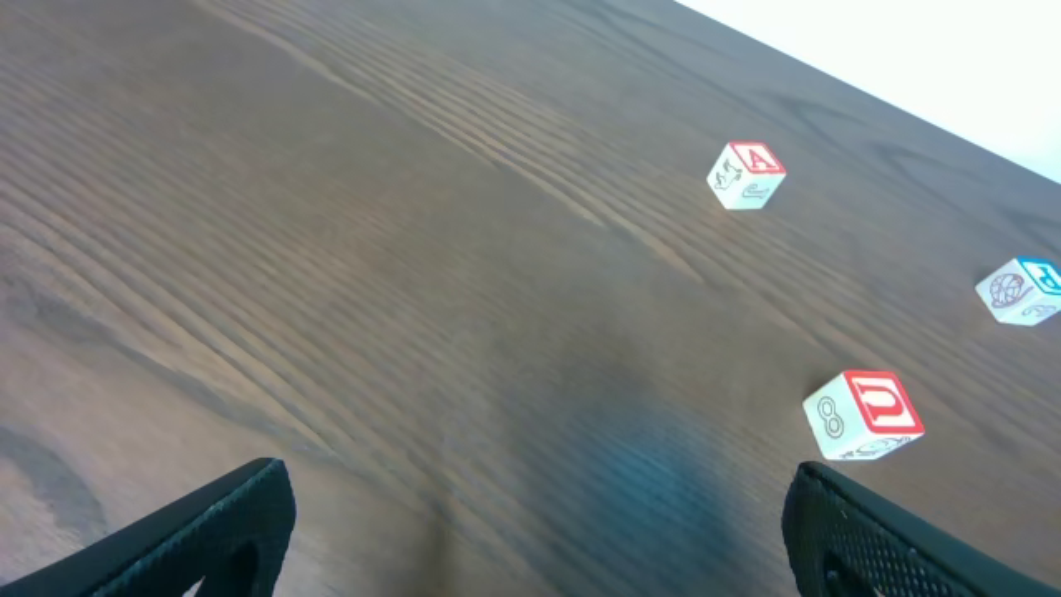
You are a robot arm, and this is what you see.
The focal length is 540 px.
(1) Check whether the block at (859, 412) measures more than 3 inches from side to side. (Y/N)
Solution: N
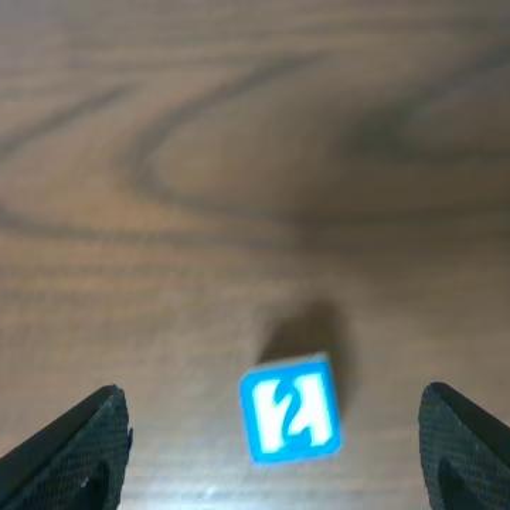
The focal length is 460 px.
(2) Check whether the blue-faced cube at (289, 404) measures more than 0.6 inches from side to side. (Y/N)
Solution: Y
